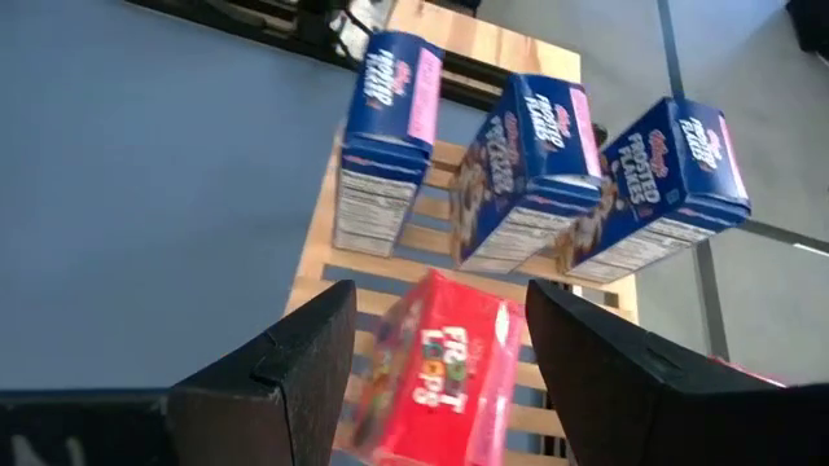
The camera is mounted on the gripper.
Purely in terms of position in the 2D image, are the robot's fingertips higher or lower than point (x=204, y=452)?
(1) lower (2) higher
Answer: (2) higher
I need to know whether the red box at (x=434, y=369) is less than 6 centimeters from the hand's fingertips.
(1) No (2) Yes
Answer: (2) Yes
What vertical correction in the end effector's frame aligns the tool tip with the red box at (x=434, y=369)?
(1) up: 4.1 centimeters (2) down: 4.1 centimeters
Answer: (2) down: 4.1 centimeters
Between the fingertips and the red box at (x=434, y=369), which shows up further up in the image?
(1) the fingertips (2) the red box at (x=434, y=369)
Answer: (1) the fingertips
